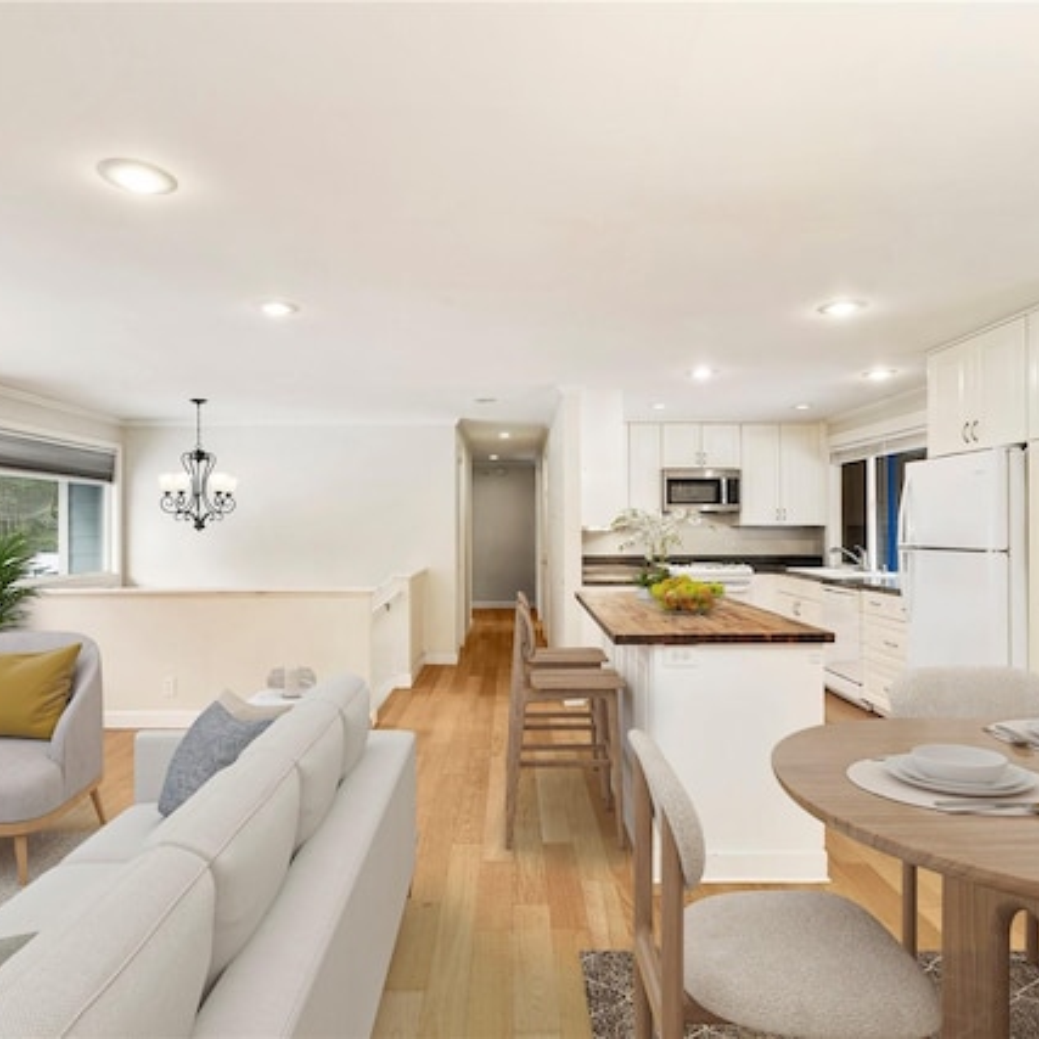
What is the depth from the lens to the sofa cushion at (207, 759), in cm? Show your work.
Edges: (263, 707), (158, 813)
True span parallel to the image plane ~ 39.9 cm
Span in pixels = sqrt((263 - 158)**2 + (813 - 707)**2) = 149 px
Focal length ~ 770 px
Distance = focal length * true span / span in pixels = 770 * 39.9 / 149 = 206.2 cm
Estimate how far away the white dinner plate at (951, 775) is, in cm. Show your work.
Edges: (882, 765), (1038, 776)
True span parallel to the image plane ~ 28.8 cm
Span in pixels = sqrt((1038 - 882)**2 + (776 - 765)**2) = 156 px
Distance = focal length * true span / span in pixels = 770 * 28.8 / 156 = 142.2 cm
